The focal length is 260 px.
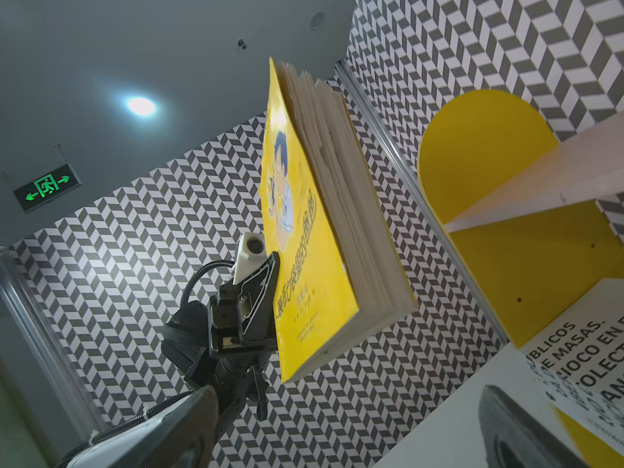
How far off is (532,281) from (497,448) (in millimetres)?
348

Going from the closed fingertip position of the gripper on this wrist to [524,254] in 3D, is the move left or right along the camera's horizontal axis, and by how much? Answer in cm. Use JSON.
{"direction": "right", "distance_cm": 27.9}

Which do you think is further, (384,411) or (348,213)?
(384,411)

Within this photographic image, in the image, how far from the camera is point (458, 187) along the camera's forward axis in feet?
1.102

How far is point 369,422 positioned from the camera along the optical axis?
0.669m

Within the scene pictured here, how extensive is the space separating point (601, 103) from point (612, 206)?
14.7 cm

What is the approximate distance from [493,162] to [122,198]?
828 mm

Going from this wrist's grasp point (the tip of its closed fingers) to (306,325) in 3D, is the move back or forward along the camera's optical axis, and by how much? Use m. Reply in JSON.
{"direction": "forward", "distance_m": 0.075}

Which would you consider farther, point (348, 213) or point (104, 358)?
point (104, 358)

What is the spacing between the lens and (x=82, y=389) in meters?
0.638

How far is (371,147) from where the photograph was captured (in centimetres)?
79.4

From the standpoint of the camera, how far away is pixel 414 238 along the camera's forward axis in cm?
75.7

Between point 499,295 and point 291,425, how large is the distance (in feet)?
1.190

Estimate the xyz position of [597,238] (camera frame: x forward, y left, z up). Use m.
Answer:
(0.338, -0.391, -0.005)

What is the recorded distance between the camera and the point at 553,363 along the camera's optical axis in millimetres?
264

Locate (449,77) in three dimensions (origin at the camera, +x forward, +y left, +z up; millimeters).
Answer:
(489, -262, 277)

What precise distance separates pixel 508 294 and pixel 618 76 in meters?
0.261

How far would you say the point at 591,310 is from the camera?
0.975 ft

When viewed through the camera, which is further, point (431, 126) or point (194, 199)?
point (194, 199)

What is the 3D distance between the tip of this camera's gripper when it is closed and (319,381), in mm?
667

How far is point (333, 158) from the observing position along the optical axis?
147 millimetres

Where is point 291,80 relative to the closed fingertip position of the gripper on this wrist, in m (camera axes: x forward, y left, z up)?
(0.076, 0.018, 0.144)

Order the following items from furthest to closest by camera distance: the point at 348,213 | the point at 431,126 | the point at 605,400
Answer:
the point at 431,126 → the point at 605,400 → the point at 348,213

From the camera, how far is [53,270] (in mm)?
675

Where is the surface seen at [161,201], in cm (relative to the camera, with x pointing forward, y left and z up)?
(71.8, 39.8, 8.0)

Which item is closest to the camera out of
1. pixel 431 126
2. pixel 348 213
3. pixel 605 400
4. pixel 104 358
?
pixel 348 213

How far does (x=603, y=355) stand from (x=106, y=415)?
0.914 m
